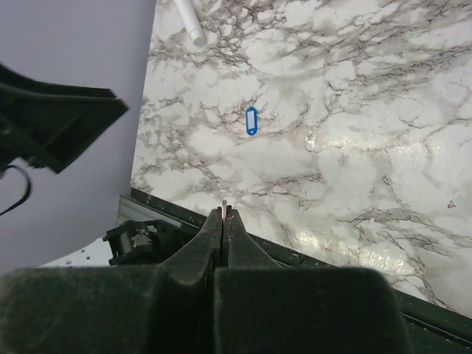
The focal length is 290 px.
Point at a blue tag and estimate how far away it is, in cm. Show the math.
Pixel: (251, 112)
Edge pixels: (251, 107), (251, 135)
Apparent span = 135 - 107 = 28 px
True span ≈ 4.8 cm
Depth = focal length * true span / apparent span = 290 * 4.8 / 28 = 49.7 cm
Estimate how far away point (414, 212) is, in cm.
32.6
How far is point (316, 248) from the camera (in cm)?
40.3
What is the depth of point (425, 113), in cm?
32.4
